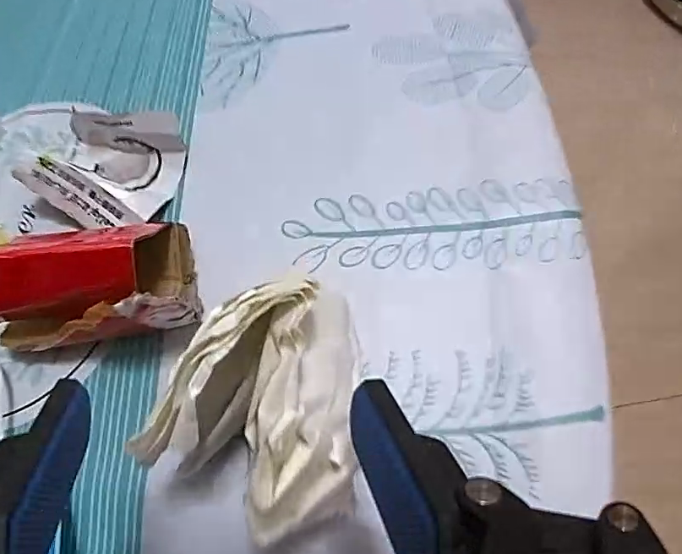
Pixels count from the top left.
the depth at the spot at (557, 458)? No need to be exact.

Roughly 178 millimeters.

Estimate depth: the spot at (634, 220). No need to be exact.

Roughly 924 millimeters.

Estimate the real-world distance between the spot at (291, 337) and the spot at (68, 207). No need to be exact.

Roughly 158 millimeters.

So how far away from us is the spot at (388, 382) in this picture? No need to be exact.

Roughly 195 millimeters.

Estimate, in the real 3D scene, the distance from the spot at (557, 458) to the spot at (634, 220). No need to be exact.

Roughly 925 millimeters.

Which is farther away in this picture, the spot at (291, 337) or the spot at (586, 214)?

The spot at (586, 214).

